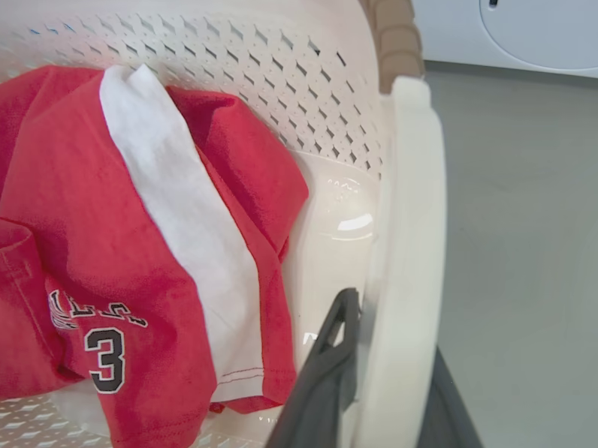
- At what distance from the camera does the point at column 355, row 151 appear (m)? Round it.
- approximately 0.17 m
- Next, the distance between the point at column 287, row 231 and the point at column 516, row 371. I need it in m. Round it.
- approximately 0.15 m
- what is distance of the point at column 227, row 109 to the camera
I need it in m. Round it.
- approximately 0.18 m
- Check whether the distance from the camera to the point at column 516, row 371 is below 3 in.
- no
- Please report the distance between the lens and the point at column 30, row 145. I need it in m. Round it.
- approximately 0.17 m
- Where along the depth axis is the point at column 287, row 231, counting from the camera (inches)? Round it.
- approximately 7 in
